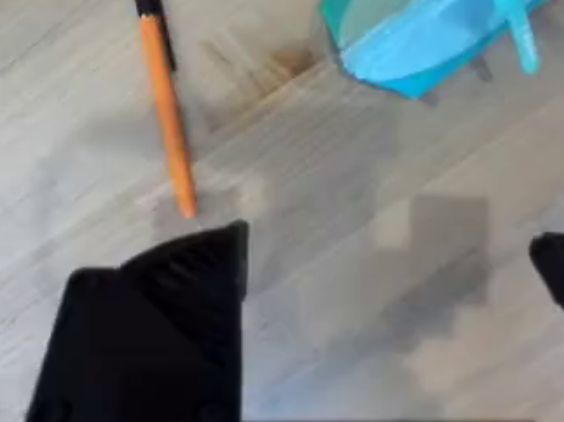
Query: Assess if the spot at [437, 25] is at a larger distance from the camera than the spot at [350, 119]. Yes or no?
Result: No
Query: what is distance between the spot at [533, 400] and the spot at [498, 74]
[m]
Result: 0.189 metres
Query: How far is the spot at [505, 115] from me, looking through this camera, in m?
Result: 0.370 metres
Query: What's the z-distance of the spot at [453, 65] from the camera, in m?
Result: 0.347 metres
